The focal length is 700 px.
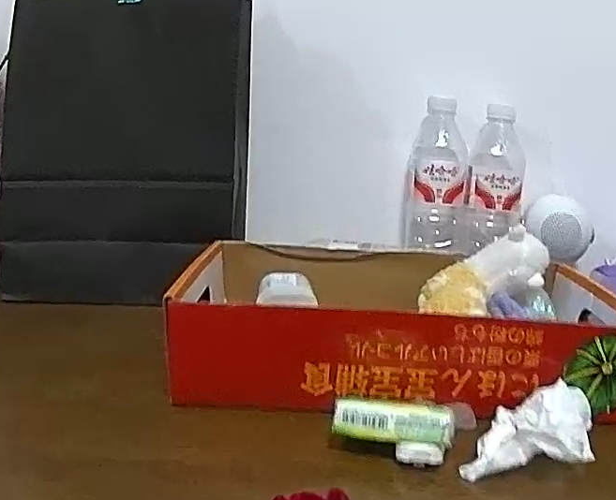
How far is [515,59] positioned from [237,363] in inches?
21.13

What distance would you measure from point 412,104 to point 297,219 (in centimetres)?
18.8

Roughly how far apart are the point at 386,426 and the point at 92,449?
16.9 cm

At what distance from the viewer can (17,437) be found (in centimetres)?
38.6

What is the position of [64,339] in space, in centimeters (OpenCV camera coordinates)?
(-21.2, 7.1, 58.1)

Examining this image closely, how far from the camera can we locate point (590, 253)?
81.3 cm

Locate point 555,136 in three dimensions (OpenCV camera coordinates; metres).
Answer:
(0.290, -0.144, 0.794)

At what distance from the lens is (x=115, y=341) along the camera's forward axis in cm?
58.0

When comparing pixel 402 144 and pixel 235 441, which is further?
pixel 402 144

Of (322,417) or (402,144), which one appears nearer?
(322,417)

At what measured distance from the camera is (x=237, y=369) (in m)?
0.437

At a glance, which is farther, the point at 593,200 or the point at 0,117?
the point at 593,200

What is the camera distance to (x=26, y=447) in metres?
0.376

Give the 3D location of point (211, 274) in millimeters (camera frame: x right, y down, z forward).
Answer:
(-82, 20, 594)

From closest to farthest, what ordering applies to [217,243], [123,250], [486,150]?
1. [217,243]
2. [123,250]
3. [486,150]

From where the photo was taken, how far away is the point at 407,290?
0.655 meters

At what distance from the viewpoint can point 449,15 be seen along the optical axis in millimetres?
773

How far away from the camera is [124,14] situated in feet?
2.205

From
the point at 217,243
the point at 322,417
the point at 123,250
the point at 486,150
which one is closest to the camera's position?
the point at 322,417

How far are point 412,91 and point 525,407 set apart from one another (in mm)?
486

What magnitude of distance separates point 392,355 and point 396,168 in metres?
0.407

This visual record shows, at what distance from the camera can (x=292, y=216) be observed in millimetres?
815

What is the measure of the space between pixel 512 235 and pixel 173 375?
12.29 inches
